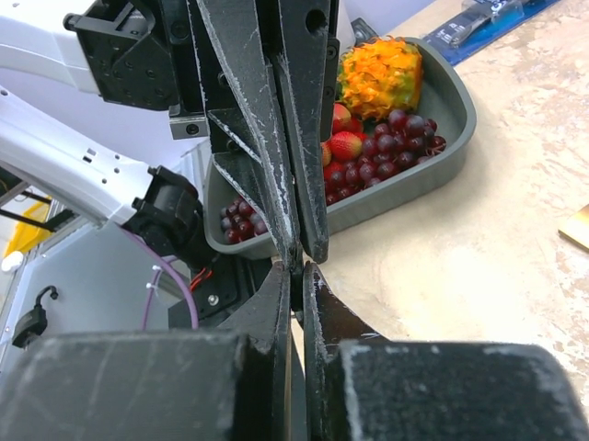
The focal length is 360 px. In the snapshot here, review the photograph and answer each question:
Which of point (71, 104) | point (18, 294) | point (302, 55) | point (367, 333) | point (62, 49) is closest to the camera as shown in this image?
point (367, 333)

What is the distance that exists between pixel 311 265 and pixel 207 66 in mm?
89

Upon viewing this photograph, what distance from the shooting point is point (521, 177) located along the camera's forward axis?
0.369 m

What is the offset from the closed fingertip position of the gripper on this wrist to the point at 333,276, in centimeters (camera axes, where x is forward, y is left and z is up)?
(26.7, -3.8, -4.0)

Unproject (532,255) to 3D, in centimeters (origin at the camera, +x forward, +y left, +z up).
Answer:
(32.5, -20.9, -2.7)

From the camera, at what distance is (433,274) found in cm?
36.0

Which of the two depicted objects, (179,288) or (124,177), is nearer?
(124,177)

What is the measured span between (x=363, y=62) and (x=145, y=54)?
298 mm

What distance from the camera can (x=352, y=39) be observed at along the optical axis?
1.814ft

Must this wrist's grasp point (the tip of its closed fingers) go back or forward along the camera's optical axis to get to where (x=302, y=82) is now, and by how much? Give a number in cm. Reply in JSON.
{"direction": "back", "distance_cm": 2.9}

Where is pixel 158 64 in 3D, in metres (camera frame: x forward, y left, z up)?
(0.220, 0.088, 0.099)

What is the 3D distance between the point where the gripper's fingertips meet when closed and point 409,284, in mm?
248

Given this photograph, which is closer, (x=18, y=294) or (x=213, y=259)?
(x=213, y=259)

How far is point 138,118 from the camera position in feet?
2.170

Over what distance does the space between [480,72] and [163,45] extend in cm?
42.6

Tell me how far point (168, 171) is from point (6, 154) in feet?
0.502

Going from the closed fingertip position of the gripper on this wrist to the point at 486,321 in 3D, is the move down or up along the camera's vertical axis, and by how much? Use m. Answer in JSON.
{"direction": "down", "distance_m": 0.066}

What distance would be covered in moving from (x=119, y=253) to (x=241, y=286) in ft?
1.065

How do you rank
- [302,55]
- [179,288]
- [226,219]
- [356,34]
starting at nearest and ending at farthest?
[302,55] < [226,219] < [179,288] < [356,34]

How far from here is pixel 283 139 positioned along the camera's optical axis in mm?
120

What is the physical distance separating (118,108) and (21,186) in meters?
0.981

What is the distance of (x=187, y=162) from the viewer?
2.340 feet

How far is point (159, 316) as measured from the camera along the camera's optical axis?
1.684 feet

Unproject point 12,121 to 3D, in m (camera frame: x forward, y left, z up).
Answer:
(0.334, 0.270, 0.098)

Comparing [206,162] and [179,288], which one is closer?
[179,288]

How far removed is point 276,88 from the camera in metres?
0.123

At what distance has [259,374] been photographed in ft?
0.141
